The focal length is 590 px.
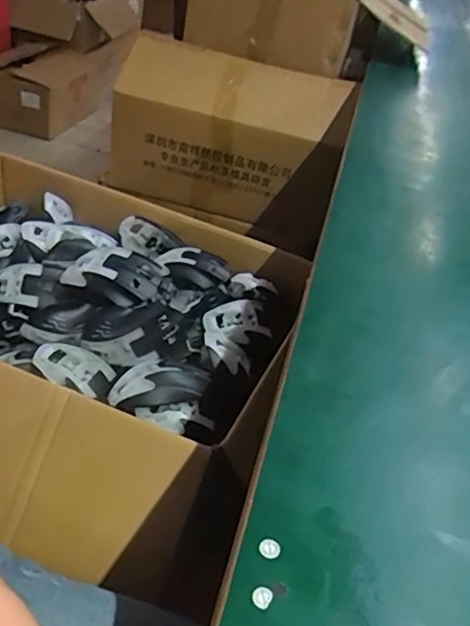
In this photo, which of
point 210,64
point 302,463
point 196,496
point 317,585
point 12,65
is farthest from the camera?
point 12,65

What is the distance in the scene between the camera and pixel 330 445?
0.36 m

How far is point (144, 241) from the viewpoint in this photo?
2.701ft

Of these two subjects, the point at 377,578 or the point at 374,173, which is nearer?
the point at 377,578

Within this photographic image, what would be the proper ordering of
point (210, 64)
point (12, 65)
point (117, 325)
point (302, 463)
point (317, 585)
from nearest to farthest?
point (317, 585) → point (302, 463) → point (117, 325) → point (210, 64) → point (12, 65)

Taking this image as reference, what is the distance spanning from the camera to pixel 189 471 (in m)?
0.49

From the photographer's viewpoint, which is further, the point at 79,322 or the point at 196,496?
the point at 79,322

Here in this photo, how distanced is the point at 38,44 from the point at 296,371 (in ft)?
7.79

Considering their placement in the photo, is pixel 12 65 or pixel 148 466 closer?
pixel 148 466

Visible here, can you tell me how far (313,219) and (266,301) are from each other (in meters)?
0.39

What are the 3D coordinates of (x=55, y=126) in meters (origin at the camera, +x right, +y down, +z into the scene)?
(-0.675, -0.701, 2.209)

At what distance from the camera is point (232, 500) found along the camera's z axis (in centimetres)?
47.8

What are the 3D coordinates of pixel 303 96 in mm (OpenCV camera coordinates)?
(137, -436, 1191)

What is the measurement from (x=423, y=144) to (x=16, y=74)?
1.80 meters

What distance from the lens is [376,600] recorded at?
281mm

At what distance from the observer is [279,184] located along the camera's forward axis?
1175 millimetres

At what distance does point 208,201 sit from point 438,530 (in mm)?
1023

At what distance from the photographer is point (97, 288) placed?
631 mm

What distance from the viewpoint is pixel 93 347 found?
636 mm

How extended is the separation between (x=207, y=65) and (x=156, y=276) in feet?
2.16

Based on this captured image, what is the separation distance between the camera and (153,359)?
0.64 m

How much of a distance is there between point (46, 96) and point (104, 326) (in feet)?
6.13

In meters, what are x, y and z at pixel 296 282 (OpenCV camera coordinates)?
(0.083, -0.041, 0.791)
